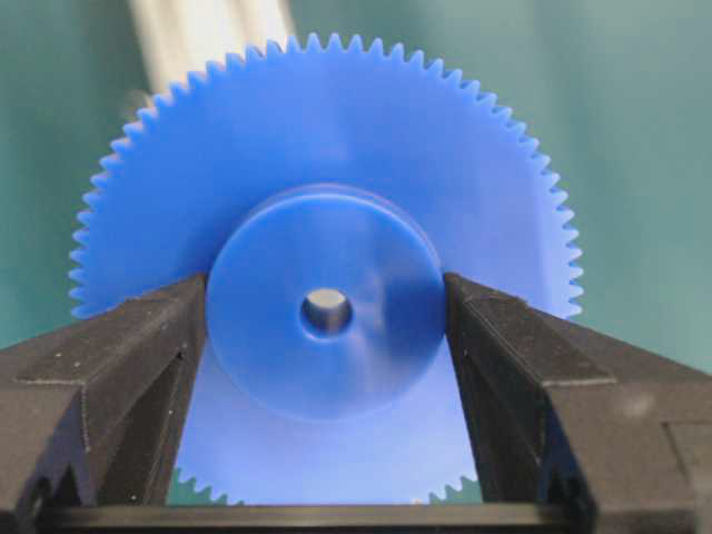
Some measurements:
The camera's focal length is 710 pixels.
<question>is point (448, 467) further away than 7 cm from cam</question>
<answer>Yes</answer>
<question>From the camera's point of view, which is nearer: point (592, 78) or point (417, 81)?</question>
<answer>Point (417, 81)</answer>
<question>Give the 3D distance separating point (417, 81) and point (592, 78). In centimetres, please.</question>
<answer>18.8 cm</answer>
